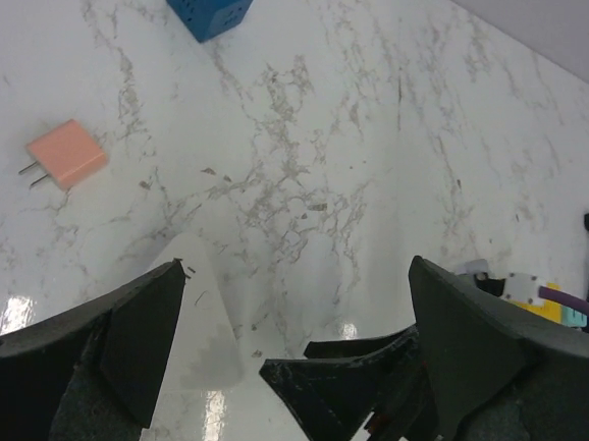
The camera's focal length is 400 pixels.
<question>What is the distance between the camera and point [109, 48]?
(A) 0.175 m (B) 0.803 m (C) 0.375 m</question>
<answer>(C) 0.375 m</answer>
<question>What's the distance to point [65, 260] from the camera position?
(A) 0.170 m (B) 0.326 m</question>
<answer>(B) 0.326 m</answer>
<question>Of point [373, 409] and point [405, 224], which sits deeper in the scene?
(A) point [373, 409] (B) point [405, 224]</question>
<answer>(B) point [405, 224]</answer>
<question>Seen from the camera, which is farther off, point [200, 289] or point [71, 360]?
(A) point [200, 289] (B) point [71, 360]</question>
<answer>(A) point [200, 289]</answer>
<question>How far into the scene is point [390, 429], counting from the camera?
(A) 0.394 m (B) 0.258 m</question>
<answer>(B) 0.258 m</answer>
<question>How much is the distance from point [373, 409] to point [109, 48]?
(A) 0.381 m (B) 0.178 m</question>
<answer>(A) 0.381 m</answer>
